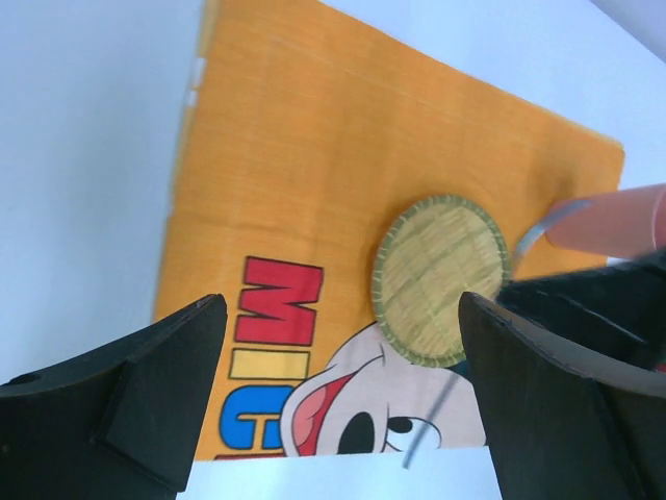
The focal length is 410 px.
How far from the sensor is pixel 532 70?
1.605 feet

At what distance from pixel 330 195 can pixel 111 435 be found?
0.318m

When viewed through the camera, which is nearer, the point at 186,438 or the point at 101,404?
the point at 101,404

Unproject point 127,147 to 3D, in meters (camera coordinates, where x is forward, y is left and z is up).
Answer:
(0.309, 0.162, 0.079)

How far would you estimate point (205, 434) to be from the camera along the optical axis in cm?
34.3

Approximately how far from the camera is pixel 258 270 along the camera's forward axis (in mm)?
355

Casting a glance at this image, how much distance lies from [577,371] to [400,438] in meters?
0.392

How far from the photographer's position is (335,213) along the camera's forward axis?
0.383m

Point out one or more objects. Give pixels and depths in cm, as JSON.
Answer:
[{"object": "pink cup", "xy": [609, 217], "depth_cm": 43.3}]

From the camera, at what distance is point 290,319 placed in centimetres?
37.1

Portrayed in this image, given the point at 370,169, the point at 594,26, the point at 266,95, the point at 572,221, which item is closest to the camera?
the point at 266,95

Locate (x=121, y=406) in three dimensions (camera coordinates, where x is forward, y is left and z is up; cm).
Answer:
(8.1, 4.4, -3.1)

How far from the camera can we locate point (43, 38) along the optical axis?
11.19 inches

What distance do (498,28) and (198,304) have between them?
0.488 meters

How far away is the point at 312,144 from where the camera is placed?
0.371 m

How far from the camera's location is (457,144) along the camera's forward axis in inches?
17.38

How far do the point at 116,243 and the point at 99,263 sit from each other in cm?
1.9

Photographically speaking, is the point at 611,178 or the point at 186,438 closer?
the point at 186,438
